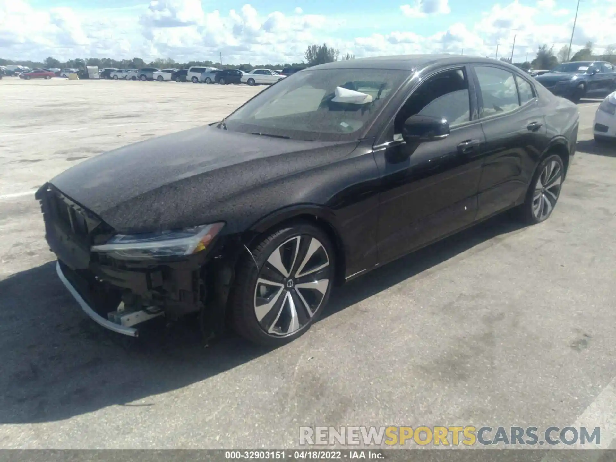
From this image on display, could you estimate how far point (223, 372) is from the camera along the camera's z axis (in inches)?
111

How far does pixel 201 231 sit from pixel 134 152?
51.8 inches

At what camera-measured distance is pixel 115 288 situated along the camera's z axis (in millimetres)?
2627

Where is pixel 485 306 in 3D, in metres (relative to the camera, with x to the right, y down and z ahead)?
(1.26, 0.54, 3.55)

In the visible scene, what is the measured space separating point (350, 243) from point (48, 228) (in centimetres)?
196

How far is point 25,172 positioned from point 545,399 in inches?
290

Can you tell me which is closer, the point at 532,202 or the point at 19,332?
the point at 19,332

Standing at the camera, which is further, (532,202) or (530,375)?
(532,202)

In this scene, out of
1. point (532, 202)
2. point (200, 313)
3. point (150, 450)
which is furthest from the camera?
point (532, 202)

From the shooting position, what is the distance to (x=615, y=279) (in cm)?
396

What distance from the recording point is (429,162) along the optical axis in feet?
11.7

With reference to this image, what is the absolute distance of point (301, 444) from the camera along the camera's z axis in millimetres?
2332

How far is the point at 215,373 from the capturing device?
9.18ft

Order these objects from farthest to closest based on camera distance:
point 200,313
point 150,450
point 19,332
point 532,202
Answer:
point 532,202, point 19,332, point 200,313, point 150,450

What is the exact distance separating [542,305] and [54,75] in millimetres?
80127

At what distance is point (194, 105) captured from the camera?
19203 mm

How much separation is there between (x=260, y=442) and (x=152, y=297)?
2.95 ft

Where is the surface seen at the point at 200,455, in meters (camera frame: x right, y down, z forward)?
(-0.48, 1.01, 2.25)

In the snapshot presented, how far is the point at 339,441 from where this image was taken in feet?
7.73

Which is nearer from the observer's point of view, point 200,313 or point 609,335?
point 200,313

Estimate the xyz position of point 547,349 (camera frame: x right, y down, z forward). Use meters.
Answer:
(1.45, 0.72, 3.04)

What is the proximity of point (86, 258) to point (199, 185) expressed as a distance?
717 millimetres

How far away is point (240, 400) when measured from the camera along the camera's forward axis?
8.50 feet
